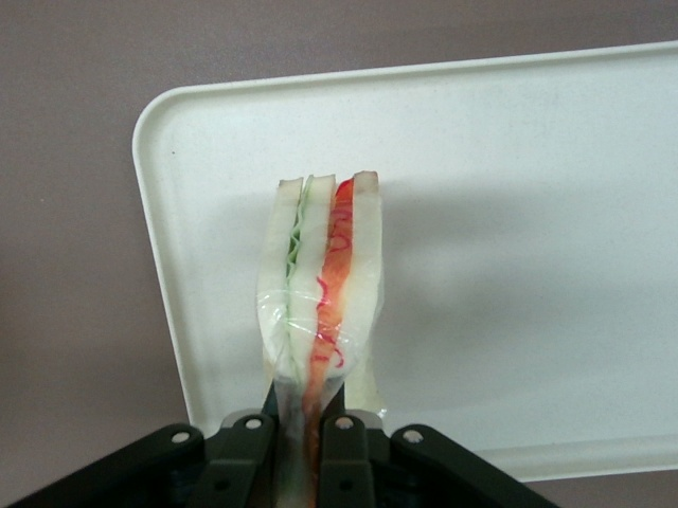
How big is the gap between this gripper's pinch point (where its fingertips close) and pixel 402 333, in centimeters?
11.0

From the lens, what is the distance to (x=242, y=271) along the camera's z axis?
0.814 ft

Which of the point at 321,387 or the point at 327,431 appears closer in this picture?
the point at 327,431

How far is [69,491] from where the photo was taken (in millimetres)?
90

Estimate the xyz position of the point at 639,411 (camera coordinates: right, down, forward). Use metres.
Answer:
(0.204, 0.104, 0.280)

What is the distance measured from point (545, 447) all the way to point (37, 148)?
0.374m

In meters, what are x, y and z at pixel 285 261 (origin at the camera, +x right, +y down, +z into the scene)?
(-0.023, 0.001, 0.166)

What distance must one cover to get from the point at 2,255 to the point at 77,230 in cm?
5.0

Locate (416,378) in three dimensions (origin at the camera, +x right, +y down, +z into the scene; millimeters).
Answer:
(49, 78, 269)

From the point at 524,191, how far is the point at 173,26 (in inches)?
8.42

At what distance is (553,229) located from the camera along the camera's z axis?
24.5 cm

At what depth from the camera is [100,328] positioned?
0.850ft

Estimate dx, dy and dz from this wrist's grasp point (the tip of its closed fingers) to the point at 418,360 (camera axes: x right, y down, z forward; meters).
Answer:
(0.062, 0.013, 0.102)

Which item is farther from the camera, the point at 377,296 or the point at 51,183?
the point at 51,183

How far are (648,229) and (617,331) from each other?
6.8 centimetres

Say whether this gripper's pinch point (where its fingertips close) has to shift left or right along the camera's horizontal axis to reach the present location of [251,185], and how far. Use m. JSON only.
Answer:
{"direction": "left", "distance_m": 0.039}

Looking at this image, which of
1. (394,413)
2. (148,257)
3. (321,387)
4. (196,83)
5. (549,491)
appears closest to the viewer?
(321,387)

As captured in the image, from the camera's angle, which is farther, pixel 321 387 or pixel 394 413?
pixel 394 413

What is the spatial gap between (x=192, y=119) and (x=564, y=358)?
0.894ft

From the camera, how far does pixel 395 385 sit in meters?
0.270

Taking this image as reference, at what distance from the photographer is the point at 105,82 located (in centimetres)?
22.2

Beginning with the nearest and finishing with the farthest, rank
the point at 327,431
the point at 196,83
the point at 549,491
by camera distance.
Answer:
the point at 327,431
the point at 196,83
the point at 549,491

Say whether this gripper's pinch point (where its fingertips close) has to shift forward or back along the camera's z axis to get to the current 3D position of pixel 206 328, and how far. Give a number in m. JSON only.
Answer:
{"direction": "forward", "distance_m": 0.094}

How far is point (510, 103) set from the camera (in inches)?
8.90

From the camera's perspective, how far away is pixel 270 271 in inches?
6.47

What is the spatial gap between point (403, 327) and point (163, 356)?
0.509 feet

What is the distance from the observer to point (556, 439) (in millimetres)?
285
